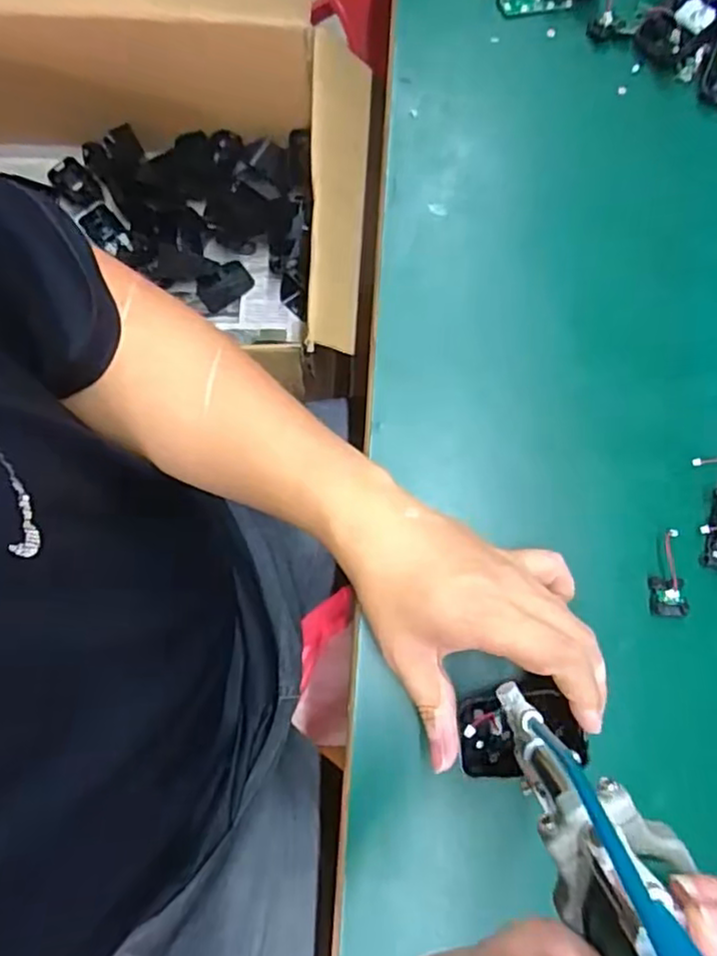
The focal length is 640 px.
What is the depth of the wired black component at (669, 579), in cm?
40.0
